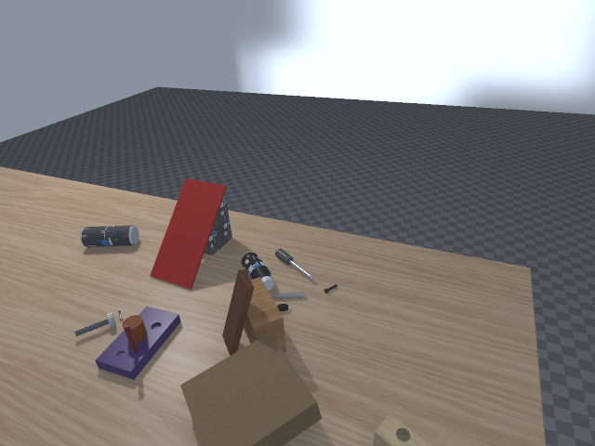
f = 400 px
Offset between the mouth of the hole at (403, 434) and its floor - 0.016 m
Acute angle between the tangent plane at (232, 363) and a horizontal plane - 9°
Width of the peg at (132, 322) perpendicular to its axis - 0.035 m
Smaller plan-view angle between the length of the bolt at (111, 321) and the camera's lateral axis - 31°
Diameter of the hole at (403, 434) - 0.019 m
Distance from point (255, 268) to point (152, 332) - 0.242 m
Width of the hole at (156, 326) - 0.020 m
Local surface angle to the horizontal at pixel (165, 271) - 43°
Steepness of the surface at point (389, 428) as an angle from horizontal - 0°
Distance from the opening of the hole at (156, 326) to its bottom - 0.006 m
